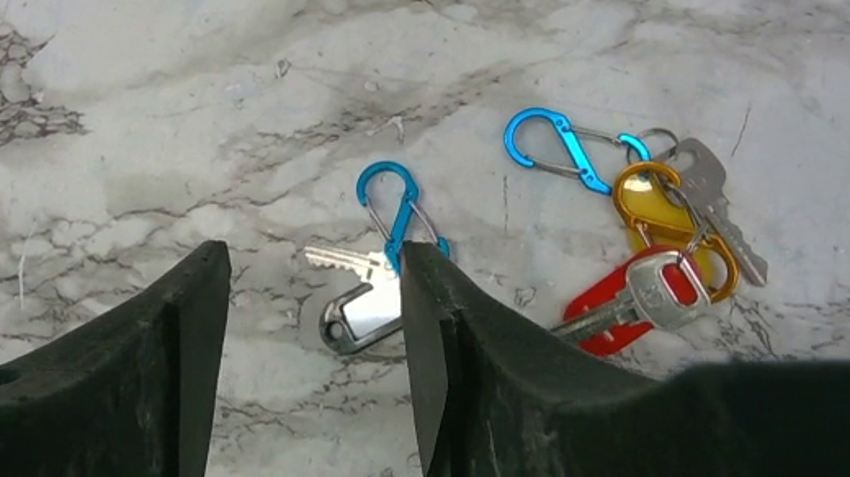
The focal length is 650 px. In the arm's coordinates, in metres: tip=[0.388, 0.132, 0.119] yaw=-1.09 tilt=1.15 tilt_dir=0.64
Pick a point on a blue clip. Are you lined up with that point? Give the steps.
Blue clip: at (411, 203)
Where the gripper would land if lowered straight down: (409, 284)
Offset right in the picture ≈ 0.003 m
Offset up in the picture ≈ 0.029 m
Picture right, in the arm's axes = (cos(yaw), sin(yaw)) = (cos(-1.09), sin(-1.09)) = (0.462, -0.887)
Picture up, in the arm's axes = (-sin(yaw), cos(yaw)) = (0.887, 0.462)
Move = offset right × picture right + offset up × picture up = 0.003 × (0.462, -0.887) + 0.029 × (0.887, 0.462) = (0.027, 0.011) m
New position = tip + move = (0.388, 0.132) + (0.027, 0.011) = (0.415, 0.143) m
Distance to move = √(0.027² + 0.011²) = 0.029 m
Lined up (within 0.02 m)? 0.029 ≥ 0.02, so no
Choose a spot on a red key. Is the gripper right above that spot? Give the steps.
Red key: at (621, 335)
Where the gripper would land if lowered straight down: (409, 284)
Offset right in the picture ≈ 0.073 m
Offset up in the picture ≈ -0.021 m
Picture right, in the arm's axes = (cos(yaw), sin(yaw)) = (cos(-1.09), sin(-1.09)) = (0.462, -0.887)
Picture up, in the arm's axes = (-sin(yaw), cos(yaw)) = (0.887, 0.462)
Move = offset right × picture right + offset up × picture up = 0.073 × (0.462, -0.887) + (-0.021) × (0.887, 0.462) = (0.015, -0.074) m
New position = tip + move = (0.388, 0.132) + (0.015, -0.074) = (0.403, 0.058) m
Distance to move = √(0.015² + (-0.074)²) = 0.076 m
Lined up (within 0.02 m)? 0.076 ≥ 0.02, so no
